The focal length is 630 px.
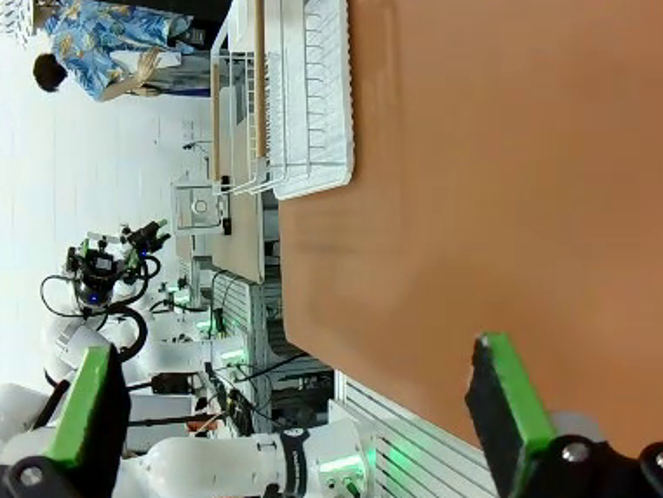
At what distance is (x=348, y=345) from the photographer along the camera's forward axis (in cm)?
94.2

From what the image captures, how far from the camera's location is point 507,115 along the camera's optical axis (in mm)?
534

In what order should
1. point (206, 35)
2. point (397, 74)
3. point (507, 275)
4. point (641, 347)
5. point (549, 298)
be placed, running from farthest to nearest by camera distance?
point (206, 35) > point (397, 74) > point (507, 275) > point (549, 298) > point (641, 347)

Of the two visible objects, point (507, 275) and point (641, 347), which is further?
point (507, 275)

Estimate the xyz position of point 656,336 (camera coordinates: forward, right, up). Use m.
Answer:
(0.380, 0.216, -0.061)

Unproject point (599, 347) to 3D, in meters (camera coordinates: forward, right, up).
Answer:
(0.436, 0.198, -0.075)

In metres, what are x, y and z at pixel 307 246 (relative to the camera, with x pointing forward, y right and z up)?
(1.124, -0.043, 0.004)

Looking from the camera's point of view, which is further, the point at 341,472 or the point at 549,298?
the point at 341,472

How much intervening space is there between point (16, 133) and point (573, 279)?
568.5cm

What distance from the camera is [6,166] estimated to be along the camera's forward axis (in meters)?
5.121

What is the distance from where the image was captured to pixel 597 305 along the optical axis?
43.7 cm

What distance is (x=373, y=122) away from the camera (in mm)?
818

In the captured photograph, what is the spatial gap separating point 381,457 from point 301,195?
47.4cm

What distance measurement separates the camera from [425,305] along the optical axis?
0.704m

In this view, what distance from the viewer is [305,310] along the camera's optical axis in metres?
1.140

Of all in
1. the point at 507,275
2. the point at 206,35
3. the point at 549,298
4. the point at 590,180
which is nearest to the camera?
the point at 590,180

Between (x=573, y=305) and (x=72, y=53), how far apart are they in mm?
2647

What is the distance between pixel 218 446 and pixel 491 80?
70.8 cm

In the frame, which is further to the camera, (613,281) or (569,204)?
(569,204)

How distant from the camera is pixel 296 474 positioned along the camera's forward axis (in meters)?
1.066

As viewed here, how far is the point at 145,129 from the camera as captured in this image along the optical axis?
18.939ft

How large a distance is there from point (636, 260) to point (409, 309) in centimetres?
36.8

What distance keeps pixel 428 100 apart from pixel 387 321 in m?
0.288
